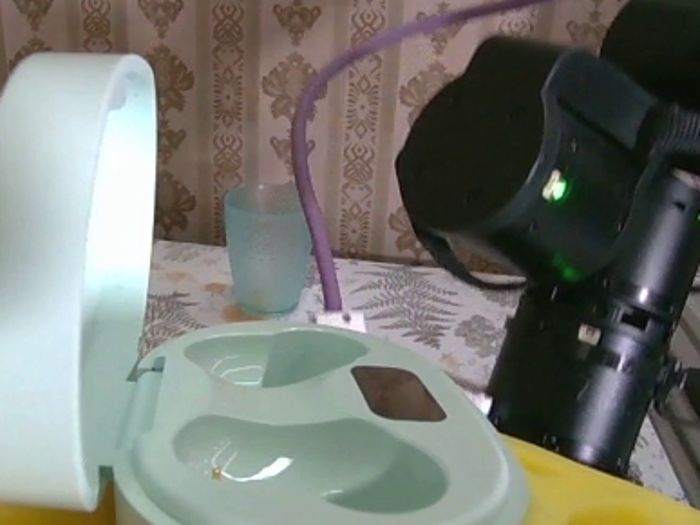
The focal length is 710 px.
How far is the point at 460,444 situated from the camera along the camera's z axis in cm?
7.9

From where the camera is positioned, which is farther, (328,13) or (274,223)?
(328,13)

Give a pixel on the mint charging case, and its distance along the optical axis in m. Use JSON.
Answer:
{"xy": [326, 482], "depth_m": 0.076}

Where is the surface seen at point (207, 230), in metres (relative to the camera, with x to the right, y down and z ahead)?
(-0.162, -0.036, 0.788)

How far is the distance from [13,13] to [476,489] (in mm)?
789

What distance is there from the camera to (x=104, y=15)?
2.298ft

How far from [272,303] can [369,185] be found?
0.208 metres

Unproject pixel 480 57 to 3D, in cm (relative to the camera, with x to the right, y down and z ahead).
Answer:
(4.2, -6.7, 22.8)

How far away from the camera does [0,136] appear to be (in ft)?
0.207

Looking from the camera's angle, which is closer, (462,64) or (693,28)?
(693,28)

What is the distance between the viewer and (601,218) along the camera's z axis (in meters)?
0.225

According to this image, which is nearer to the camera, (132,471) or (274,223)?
(132,471)

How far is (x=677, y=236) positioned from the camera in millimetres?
255

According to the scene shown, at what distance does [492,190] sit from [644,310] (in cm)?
8.4

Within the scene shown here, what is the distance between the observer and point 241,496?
67 mm

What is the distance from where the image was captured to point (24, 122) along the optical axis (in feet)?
0.210

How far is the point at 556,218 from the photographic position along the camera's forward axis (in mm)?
214

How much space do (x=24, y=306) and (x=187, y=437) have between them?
0.024m
